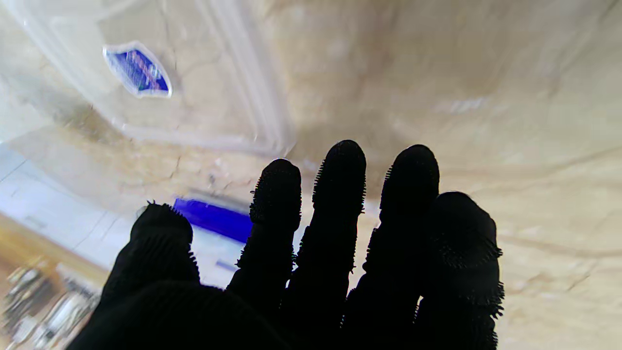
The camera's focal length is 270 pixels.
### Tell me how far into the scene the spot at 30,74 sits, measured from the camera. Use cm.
28.6 centimetres

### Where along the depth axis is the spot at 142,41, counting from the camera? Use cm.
17.4 centimetres

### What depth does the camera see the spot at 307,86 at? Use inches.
5.8 inches

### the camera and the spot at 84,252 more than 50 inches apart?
Nope

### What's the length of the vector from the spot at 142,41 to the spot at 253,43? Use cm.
8.9 centimetres

